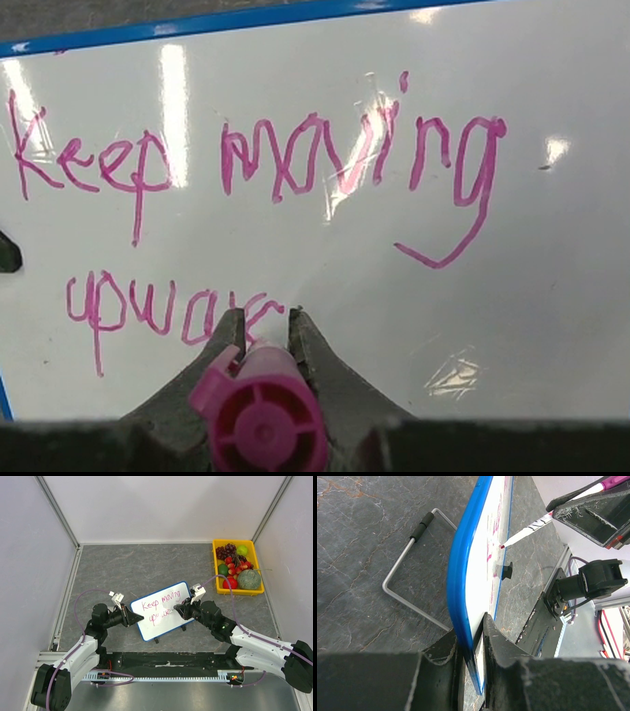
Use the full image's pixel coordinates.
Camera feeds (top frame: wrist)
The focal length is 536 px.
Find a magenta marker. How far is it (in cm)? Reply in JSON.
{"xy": [258, 430], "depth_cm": 7.1}
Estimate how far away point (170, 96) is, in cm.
19.7
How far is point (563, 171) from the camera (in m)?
0.159
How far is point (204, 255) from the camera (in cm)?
21.5
